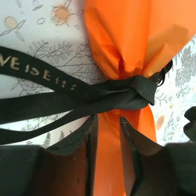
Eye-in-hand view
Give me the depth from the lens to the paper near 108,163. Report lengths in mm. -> I'd estimate 171 millimeters.
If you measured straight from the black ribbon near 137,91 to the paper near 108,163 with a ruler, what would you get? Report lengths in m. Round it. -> That's roughly 0.08 meters.
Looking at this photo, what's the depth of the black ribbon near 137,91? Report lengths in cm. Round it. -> It's roughly 16 centimeters from the lens.
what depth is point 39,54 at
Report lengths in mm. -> Depth: 159 millimeters.
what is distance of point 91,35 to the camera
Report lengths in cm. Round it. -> Estimated at 17 centimeters.
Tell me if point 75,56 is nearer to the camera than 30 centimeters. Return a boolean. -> true
